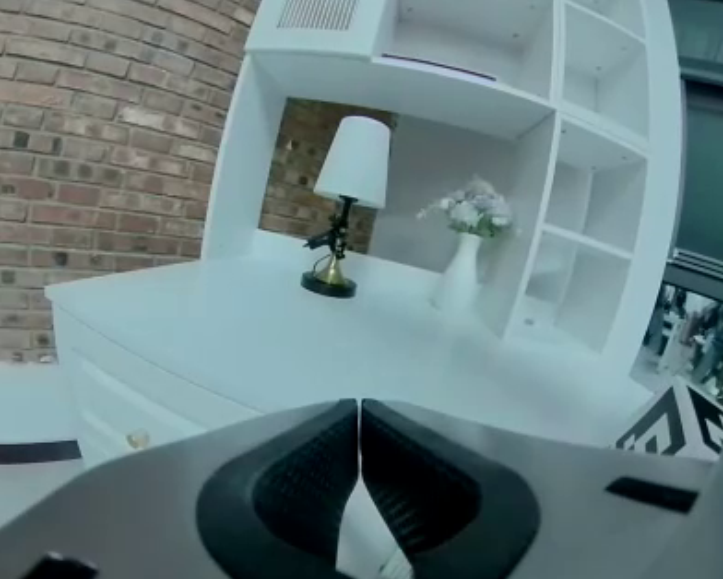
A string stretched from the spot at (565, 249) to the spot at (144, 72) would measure 51.7 inches.
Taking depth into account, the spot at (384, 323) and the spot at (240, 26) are 37.9 inches apart.
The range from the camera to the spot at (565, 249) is 29.2 inches.
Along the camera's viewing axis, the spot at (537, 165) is 20.3 inches out.
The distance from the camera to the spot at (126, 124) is 20.8 inches.
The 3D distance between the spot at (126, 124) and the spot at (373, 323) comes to 31.8 inches.
